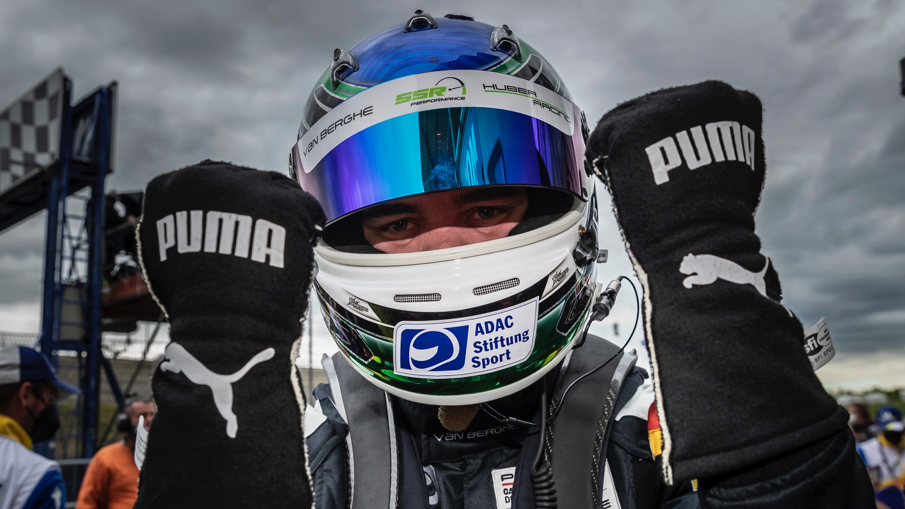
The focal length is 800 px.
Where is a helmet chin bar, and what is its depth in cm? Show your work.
Location: (455, 252)
Edge pixels: (319, 255), (580, 220)
Span in the image = √((580 − 319)² + (255 − 220)²) = 263 px
True span ≈ 21.4 cm
Depth = focal length × true span / span in the image = 800 × 21.4 / 263 = 65.1 cm
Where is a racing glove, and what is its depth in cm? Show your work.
Location: (708, 279)
Edge pixels: (665, 90), (752, 464)
Span in the image = √((752 − 665)² + (464 − 90)²) = 384 px
True span ≈ 23.4 cm
Depth = focal length × true span / span in the image = 800 × 23.4 / 384 = 48.8 cm
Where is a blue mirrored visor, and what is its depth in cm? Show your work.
Location: (443, 158)
Edge pixels: (293, 172), (584, 142)
Span in the image = √((584 − 293)² + (172 − 142)²) = 293 px
True span ≈ 24.8 cm
Depth = focal length × true span / span in the image = 800 × 24.8 / 293 = 67.7 cm
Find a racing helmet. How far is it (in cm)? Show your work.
Location: (442, 146)
Edge pixels: (420, 11), (474, 401)
Span in the image = √((474 − 420)² + (401 − 11)²) = 394 px
True span ≈ 33.4 cm
Depth = focal length × true span / span in the image = 800 × 33.4 / 394 = 67.8 cm
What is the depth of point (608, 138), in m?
0.52
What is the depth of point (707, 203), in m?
0.49
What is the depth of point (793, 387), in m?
0.47
